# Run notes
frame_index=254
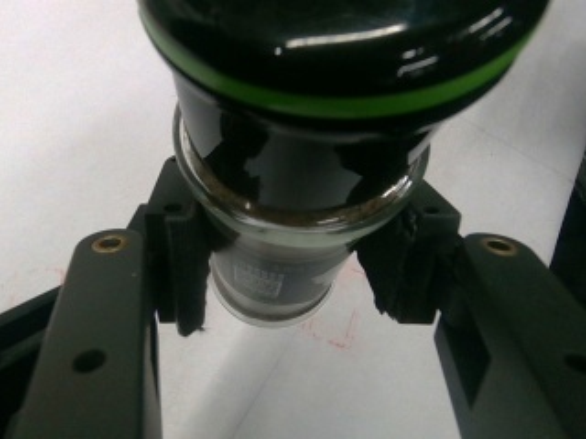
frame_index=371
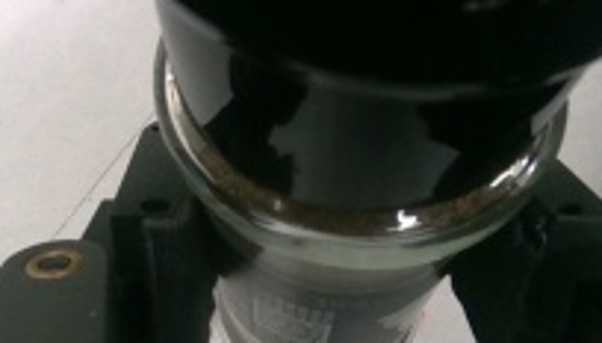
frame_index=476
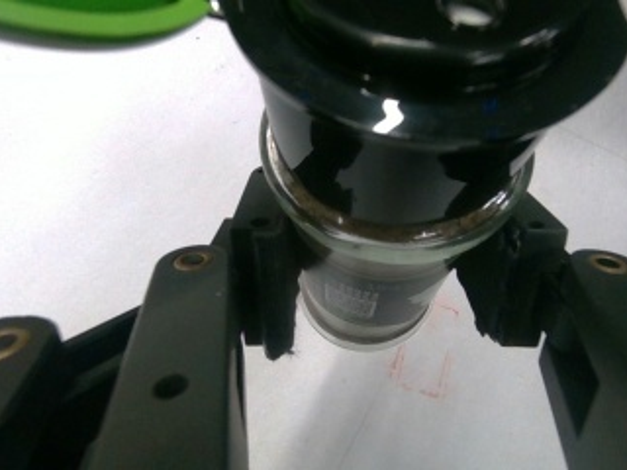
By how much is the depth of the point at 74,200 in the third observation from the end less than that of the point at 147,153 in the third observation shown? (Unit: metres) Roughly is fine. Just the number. 0.04
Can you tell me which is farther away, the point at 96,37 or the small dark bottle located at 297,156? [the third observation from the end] point at 96,37
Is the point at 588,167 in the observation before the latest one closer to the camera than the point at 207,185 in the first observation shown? No.
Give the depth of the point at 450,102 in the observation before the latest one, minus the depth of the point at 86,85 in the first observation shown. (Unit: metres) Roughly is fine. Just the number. -0.19
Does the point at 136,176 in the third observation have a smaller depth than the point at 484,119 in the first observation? Yes.
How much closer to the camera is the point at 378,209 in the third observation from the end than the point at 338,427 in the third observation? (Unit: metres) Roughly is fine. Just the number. 0.11
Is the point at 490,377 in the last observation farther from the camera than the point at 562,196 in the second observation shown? Yes.
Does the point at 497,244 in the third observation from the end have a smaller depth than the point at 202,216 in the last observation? Yes.
